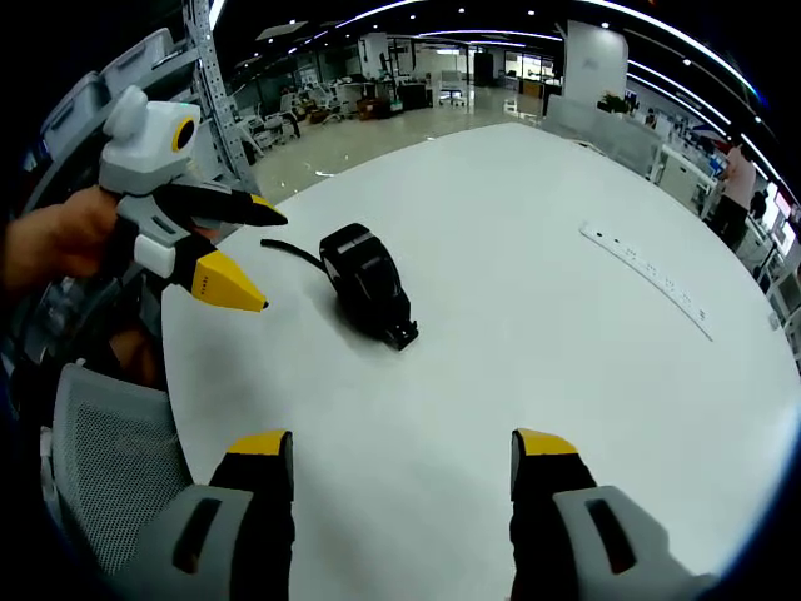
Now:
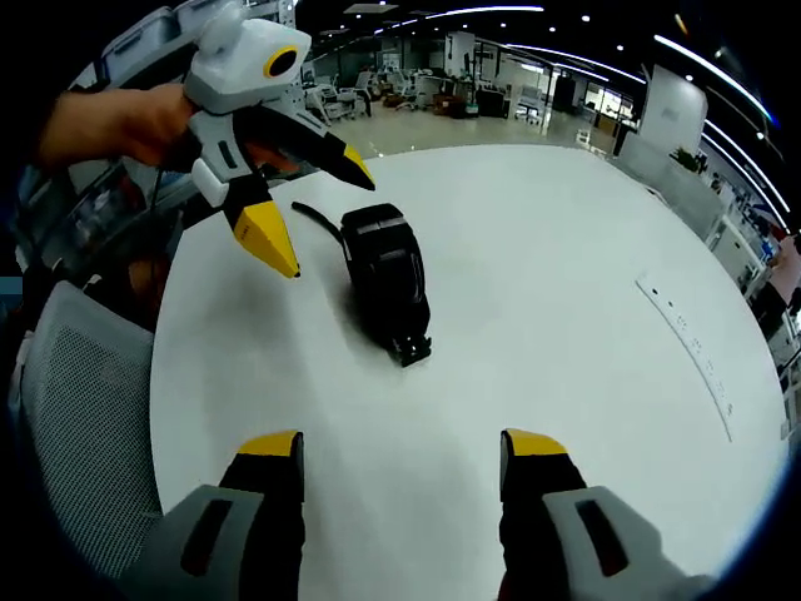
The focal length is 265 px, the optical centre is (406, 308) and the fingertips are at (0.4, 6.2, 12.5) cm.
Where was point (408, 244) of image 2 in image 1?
[380, 252]
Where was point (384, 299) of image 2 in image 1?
[372, 299]
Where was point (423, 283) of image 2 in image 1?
[399, 279]
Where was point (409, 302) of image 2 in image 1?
[391, 297]
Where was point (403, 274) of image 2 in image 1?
[382, 276]
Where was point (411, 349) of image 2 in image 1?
[402, 334]
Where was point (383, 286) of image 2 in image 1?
[368, 289]
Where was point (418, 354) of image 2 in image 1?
[409, 337]
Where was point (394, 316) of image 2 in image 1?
[380, 311]
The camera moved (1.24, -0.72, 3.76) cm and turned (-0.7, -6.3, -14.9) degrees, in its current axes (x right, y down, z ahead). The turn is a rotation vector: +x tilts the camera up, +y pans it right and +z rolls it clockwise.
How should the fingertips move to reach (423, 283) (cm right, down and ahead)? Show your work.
Same point in image 1: (399, 279)
Lens distortion: small
With the camera's turn undone = (399, 279) rotated by (0.7, 6.3, 14.9) degrees = (436, 279)
Shift in x = 436 - 423 = 13 px
Pixels from centre = 436 - 406 = 30 px
Depth = (focal length * move right - pixels from centre * move ahead) / shift = (265 * 1.24 - 30 * 3.76) / 13 = (328.6 - 112.8) / 13 = 215.8 / 13 = 16.6 cm
Right of the camera = (x - centre x) * depth / focal length = (423 - 406) * 16.6 / 265 = 1.1 cm
Down from the camera = (y - centre y) * depth / focal length = (283 - 308) * 16.6 / 265 = -1.6 cm
From the fingertips = (right, down, depth) - fingertips = (1.1, -1.6, 16.6) - (0.4, 6.2, 12.5) = (0.7, -7.8, 4.1) cm
Between the fingers? no
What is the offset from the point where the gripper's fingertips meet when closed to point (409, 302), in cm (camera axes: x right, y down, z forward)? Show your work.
Same point in image 1: (391, 297)
Lens distortion: small
With the camera's turn undone = (391, 297) rotated by (0.7, 6.3, 14.9) degrees = (424, 294)
Shift in x = 424 - 409 = 15 px
Pixels from centre = 424 - 406 = 18 px
Depth = (focal length * move right - pixels from centre * move ahead) / shift = (265 * 1.24 - 18 * 3.76) / 15 = (328.6 - 67.68) / 15 = 260.92 / 15 = 17.4 cm
Right of the camera = (x - centre x) * depth / focal length = (409 - 406) * 17.4 / 265 = 0.2 cm
Down from the camera = (y - centre y) * depth / focal length = (302 - 308) * 17.4 / 265 = -0.4 cm
From the fingertips = (right, down, depth) - fingertips = (0.2, -0.4, 17.4) - (0.4, 6.2, 12.5) = (-0.2, -6.6, 4.9) cm
Between the fingers? no
